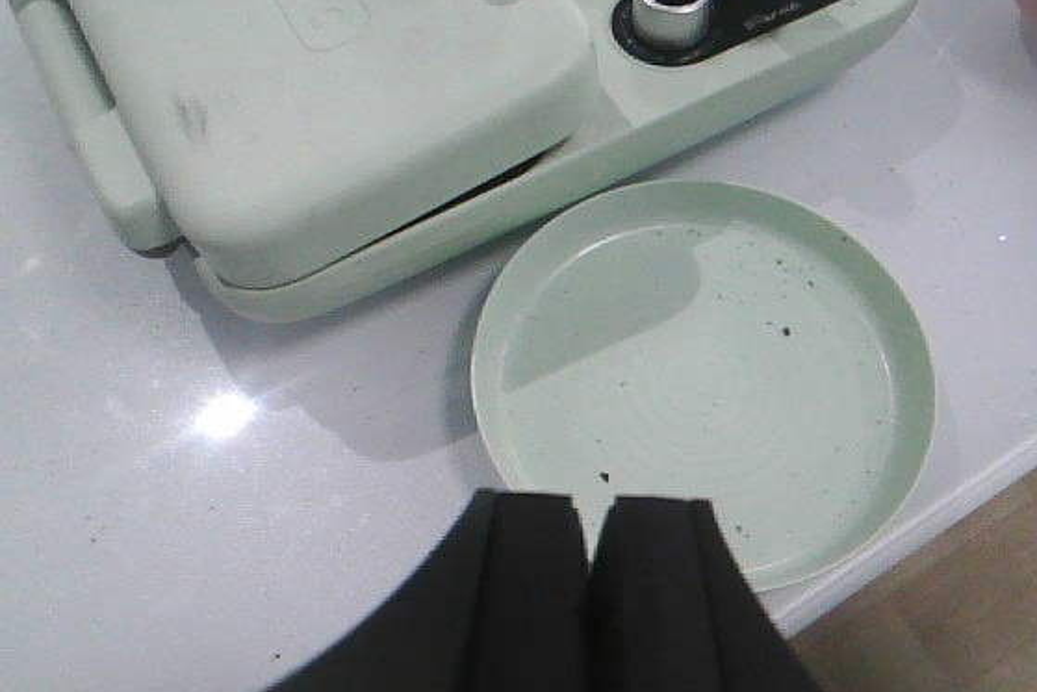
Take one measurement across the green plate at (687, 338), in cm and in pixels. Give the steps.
Real size ≈ 18.4 cm
Edges: (485, 309), (930, 440)
Size in pixels = sqrt((930 - 485)^2 + (440 - 309)^2) = 464 px
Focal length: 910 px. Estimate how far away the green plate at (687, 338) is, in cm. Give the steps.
Distance from the camera = focal length * real size / size in pixels = 910 * 18.4 / 464 = 36.1 cm
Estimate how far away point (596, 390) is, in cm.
37.4
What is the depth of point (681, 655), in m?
0.083
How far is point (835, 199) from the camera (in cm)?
42.9
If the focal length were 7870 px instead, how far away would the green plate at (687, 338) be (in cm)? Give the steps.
Distance from the camera = focal length * real size / size in pixels = 7870 * 18.4 / 464 = 312.1 cm
